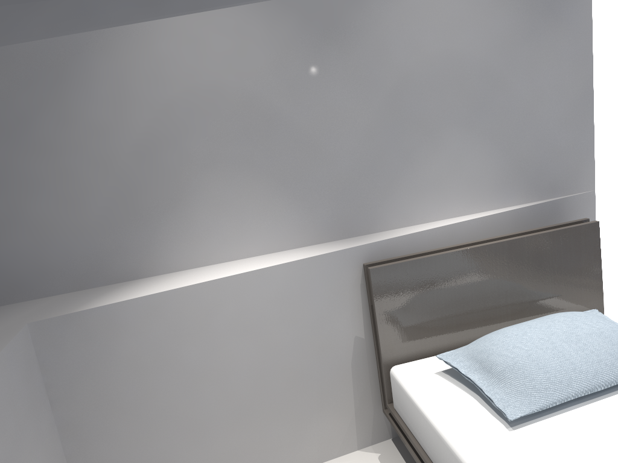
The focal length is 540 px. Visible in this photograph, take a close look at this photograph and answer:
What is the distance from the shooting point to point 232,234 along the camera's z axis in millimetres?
2164

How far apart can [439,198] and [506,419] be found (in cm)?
97

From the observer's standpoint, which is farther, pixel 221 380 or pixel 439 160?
pixel 439 160

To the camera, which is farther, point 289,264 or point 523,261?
point 523,261

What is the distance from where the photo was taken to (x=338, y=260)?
83.6 inches

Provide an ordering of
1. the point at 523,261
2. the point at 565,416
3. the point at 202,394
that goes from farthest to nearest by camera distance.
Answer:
1. the point at 523,261
2. the point at 202,394
3. the point at 565,416

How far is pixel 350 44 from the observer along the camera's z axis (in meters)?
2.11

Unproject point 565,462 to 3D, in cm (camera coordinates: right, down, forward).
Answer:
(71, 64, 147)

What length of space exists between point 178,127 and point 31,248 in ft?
2.35

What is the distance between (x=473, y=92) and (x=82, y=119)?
5.13 ft

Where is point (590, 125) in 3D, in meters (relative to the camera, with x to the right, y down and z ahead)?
(1.27, -0.48, 2.41)

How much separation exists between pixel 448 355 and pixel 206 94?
4.40 feet

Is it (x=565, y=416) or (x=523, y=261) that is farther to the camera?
(x=523, y=261)

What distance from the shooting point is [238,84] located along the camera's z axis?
2052mm

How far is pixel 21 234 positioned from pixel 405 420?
160 cm

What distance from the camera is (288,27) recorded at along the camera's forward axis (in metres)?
2.05

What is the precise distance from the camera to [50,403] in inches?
73.4

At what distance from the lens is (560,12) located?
2.27m

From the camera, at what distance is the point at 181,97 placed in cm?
202

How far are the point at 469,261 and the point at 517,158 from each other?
0.56m

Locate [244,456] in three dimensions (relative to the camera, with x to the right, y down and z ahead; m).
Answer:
(-0.26, 0.90, 2.14)

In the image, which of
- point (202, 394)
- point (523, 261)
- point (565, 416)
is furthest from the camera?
point (523, 261)

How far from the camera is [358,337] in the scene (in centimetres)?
222
